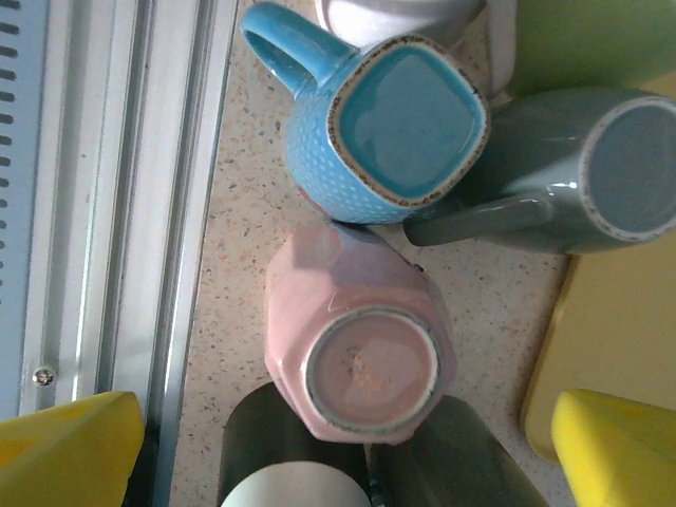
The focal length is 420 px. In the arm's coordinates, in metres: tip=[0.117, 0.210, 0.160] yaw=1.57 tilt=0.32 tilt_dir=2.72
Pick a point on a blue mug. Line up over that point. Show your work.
Blue mug: pixel (396, 117)
Going straight down, the gripper lands at: (327, 342)
Gap right in the picture ≈ 0.024 m
Gap up in the picture ≈ 0.071 m
Picture right, in the arm's axes = (cos(yaw), sin(yaw)) = (cos(1.57), sin(1.57)) = (0.001, 1.000)
Picture up, in the arm's axes = (-sin(yaw), cos(yaw)) = (-1.000, 0.001)
Move = gap right * picture right + gap up * picture up = 0.024 * (0.001, 1.000) + 0.071 * (-1.000, 0.001) = (-0.071, 0.024) m
Goal = tip + move = (0.117, 0.210) + (-0.071, 0.024) = (0.046, 0.234) m
Distance to move = sqrt((-0.071)^2 + 0.024^2) = 0.075 m
Lined up already (within 0.02 m)? 0.075 >= 0.02, so no
